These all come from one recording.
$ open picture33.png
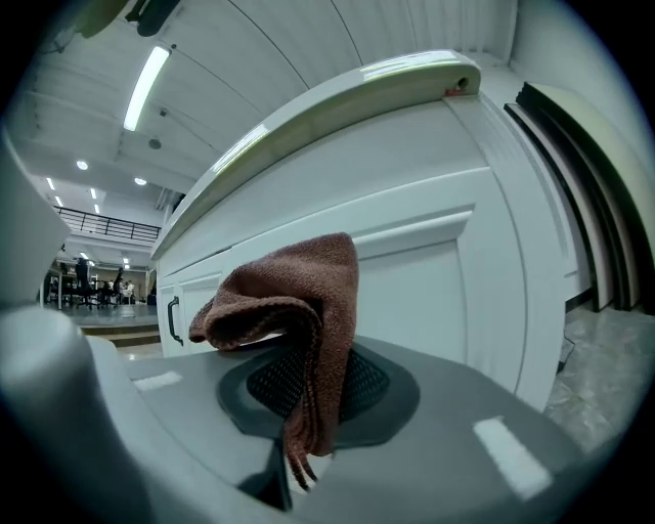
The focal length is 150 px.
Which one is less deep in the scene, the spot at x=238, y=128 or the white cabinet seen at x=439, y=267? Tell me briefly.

Should be the white cabinet seen at x=439, y=267.

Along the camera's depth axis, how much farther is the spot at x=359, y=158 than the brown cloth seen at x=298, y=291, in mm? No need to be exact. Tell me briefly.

The gap is 50 mm.

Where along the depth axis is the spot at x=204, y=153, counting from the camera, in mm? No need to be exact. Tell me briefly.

Close to 1994 mm.

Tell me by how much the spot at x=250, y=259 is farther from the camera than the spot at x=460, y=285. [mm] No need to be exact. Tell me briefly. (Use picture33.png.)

Around 85 mm deeper.

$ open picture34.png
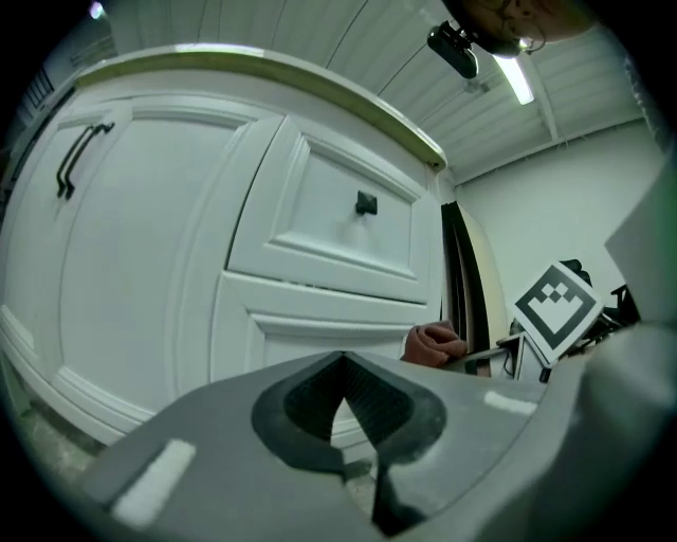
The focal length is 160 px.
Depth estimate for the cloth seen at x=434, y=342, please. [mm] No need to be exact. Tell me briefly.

Approximately 137 mm.

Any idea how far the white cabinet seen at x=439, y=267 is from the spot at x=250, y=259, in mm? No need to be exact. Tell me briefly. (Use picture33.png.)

It's about 194 mm.

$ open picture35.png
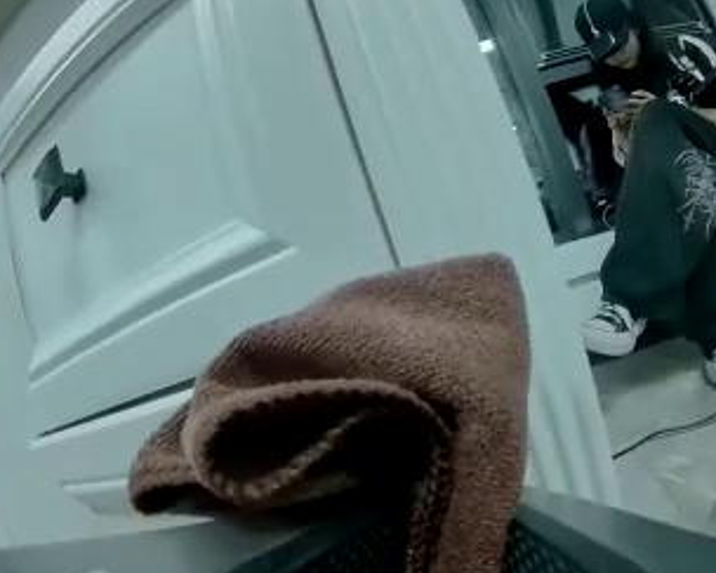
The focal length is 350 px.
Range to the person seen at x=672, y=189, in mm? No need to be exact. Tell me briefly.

That's 492 mm.

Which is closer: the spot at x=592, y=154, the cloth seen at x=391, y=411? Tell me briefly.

The cloth seen at x=391, y=411, I think.

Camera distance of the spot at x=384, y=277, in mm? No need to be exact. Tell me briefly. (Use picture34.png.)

Its depth is about 216 mm.

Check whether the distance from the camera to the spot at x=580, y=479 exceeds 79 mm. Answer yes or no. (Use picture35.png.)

Yes

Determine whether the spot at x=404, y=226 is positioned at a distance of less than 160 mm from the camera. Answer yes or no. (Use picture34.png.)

No

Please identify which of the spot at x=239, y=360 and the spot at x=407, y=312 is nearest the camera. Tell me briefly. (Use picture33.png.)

That would be the spot at x=239, y=360.

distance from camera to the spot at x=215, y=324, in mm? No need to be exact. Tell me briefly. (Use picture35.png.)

That's 143 mm.

